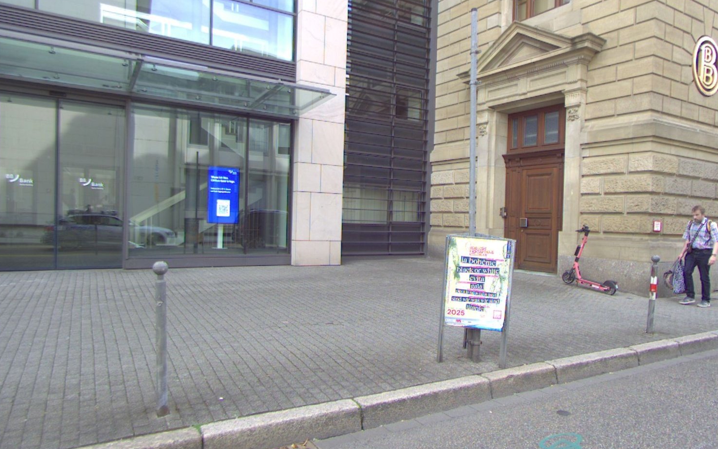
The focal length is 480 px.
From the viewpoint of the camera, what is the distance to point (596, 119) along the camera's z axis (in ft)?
33.2

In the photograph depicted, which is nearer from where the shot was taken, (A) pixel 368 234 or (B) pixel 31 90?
(B) pixel 31 90

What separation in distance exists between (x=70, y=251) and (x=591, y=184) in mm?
10724

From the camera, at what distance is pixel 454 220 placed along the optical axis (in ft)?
44.1

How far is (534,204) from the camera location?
1192 centimetres

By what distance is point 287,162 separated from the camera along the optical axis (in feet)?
37.5

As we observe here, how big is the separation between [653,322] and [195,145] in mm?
27546

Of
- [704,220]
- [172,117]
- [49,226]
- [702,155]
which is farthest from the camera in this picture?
[172,117]

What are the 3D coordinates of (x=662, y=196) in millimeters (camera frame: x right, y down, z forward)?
(6048, -537, 9495)

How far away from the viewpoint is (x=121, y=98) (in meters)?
9.61

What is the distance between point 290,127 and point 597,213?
7079 mm

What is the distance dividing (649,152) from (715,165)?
8.75 ft

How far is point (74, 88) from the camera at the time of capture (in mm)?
9174

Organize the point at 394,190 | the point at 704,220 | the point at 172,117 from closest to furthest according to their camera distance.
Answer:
the point at 704,220 → the point at 394,190 → the point at 172,117

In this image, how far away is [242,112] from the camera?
1087cm

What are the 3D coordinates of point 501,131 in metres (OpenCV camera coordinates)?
(3.74, -2.35, 12.55)

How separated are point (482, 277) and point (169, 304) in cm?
417

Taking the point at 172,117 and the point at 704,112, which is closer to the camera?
the point at 704,112

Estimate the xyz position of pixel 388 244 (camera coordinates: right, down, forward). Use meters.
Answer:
(0.84, 0.55, 13.81)

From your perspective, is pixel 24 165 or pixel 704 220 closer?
pixel 704 220

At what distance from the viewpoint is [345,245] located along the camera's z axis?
13.1 meters

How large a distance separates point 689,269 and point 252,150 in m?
26.8

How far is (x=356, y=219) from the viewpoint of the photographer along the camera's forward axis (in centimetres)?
1399
